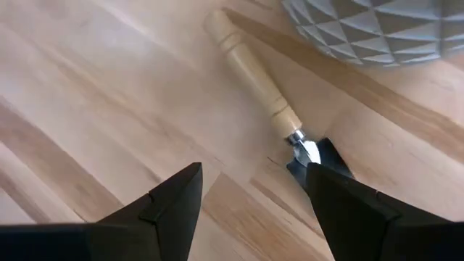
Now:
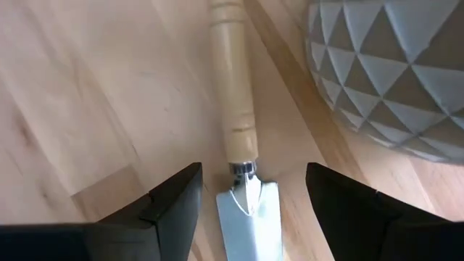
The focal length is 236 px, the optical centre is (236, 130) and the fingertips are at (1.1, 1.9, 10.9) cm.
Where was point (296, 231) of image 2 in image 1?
[366, 168]
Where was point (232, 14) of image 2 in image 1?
[233, 41]
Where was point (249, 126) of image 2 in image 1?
[284, 106]
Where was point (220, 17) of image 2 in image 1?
[227, 47]
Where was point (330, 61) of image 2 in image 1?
[327, 32]
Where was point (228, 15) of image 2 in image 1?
[231, 43]
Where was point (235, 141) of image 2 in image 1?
[278, 121]
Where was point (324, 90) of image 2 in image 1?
[338, 53]
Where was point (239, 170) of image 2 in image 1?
[293, 141]
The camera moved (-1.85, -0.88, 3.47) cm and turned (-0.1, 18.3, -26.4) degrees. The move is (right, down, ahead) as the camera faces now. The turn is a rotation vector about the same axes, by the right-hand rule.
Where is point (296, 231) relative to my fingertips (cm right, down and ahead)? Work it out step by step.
In image 1: (366, 168)
Lens distortion: small
Corrected for the turn = (366, 168) rotated by (0.1, -18.3, 26.4) degrees = (256, 196)
Parallax in x = 256 - 296 = -40 px
Pixels from centre = 256 - 236 = 20 px
Depth = (focal length * move right - pixels from centre * move ahead) / parallax = (236 * (-1.85) - 20 * 3.47) / (-40) = (-436.6 - 69.4) / (-40) = -506 / (-40) = 12.7 cm
Right of the camera = (x - centre x) * depth / focal length = (296 - 236) * 12.7 / 236 = 3.2 cm
Down from the camera = (y - centre y) * depth / focal length = (231 - 130) * 12.7 / 236 = 5.4 cm
From the fingertips = (right, down, depth) - fingertips = (3.2, 5.4, 12.7) - (1.1, 1.9, 10.9) = (2.1, 3.5, 1.8) cm
If I closed now, would that point be between the fingertips? no
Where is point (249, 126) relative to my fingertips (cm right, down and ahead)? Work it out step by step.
In image 1: (284, 106)
Lens distortion: small
Corrected for the turn = (284, 106) rotated by (0.1, -18.3, 26.4) degrees = (216, 112)
Parallax in x = 216 - 249 = -33 px
Pixels from centre = 216 - 236 = -20 px
Depth = (focal length * move right - pixels from centre * move ahead) / parallax = (236 * (-1.85) - (-20) * 3.47) / (-33) = (-436.6 - (-69.4)) / (-33) = -367.2 / (-33) = 11.1 cm
Right of the camera = (x - centre x) * depth / focal length = (249 - 236) * 11.1 / 236 = 0.6 cm
Down from the camera = (y - centre y) * depth / focal length = (126 - 130) * 11.1 / 236 = -0.2 cm
From the fingertips = (right, down, depth) - fingertips = (0.6, -0.2, 11.1) - (1.1, 1.9, 10.9) = (-0.5, -2.1, 0.2) cm
If I closed now, would that point be between the fingertips? no
